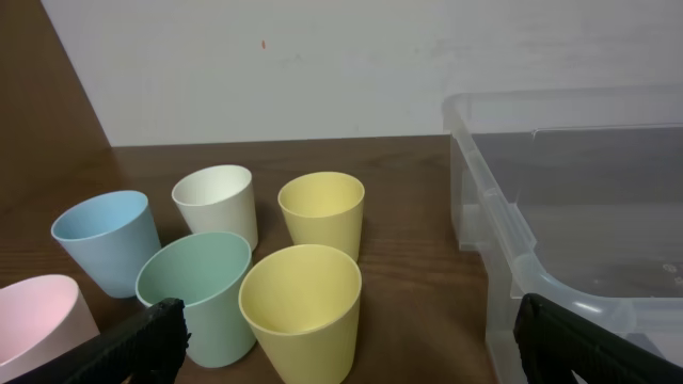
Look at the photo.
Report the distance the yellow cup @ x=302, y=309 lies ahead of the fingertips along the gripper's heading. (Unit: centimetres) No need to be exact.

Measured along the approach axis, the fingertips are short of the yellow cup @ x=302, y=309 by 13 centimetres.

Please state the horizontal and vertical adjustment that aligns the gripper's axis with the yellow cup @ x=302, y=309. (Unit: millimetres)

Aligning the claw with the yellow cup @ x=302, y=309 in gripper coordinates takes 30 millimetres to the left and 123 millimetres down.

